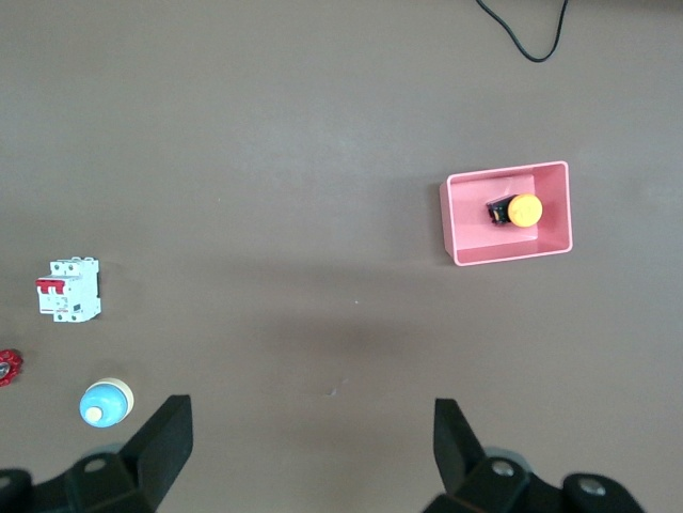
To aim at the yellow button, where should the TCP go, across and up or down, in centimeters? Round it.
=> right: 22 cm; up: 8 cm
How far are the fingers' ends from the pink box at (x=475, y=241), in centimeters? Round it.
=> 45 cm
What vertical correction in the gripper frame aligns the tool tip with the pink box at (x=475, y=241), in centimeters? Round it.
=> up: 4 cm
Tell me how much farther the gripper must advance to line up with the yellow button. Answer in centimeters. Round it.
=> 32 cm
